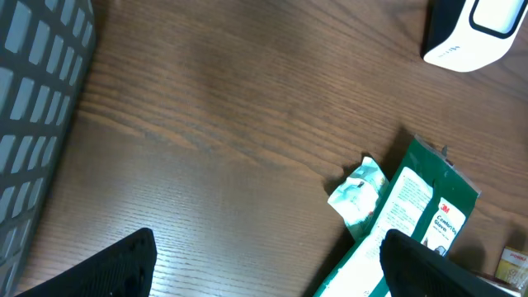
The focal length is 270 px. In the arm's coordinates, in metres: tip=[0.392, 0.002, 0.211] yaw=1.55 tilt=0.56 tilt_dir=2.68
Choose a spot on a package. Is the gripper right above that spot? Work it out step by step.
Package: pixel (352, 199)
Where the gripper would land: (213, 184)
Error right in the image ~ 0.161 m
Error up in the image ~ -0.017 m
Image right, in the arm's axes = (cos(yaw), sin(yaw)) = (cos(1.55), sin(1.55)) = (0.021, 1.000)
Image up, in the arm's axes = (-sin(yaw), cos(yaw)) = (-1.000, 0.021)
Move = error right * image right + error up * image up = 0.161 * (0.021, 1.000) + (-0.017) * (-1.000, 0.021) = (0.020, 0.161) m
New position = tip + move = (0.392, 0.002) + (0.020, 0.161) = (0.412, 0.163) m
Distance to move = sqrt(0.020**2 + 0.161**2) = 0.162 m
Lined up (within 0.02 m)? 0.162 >= 0.02, so no
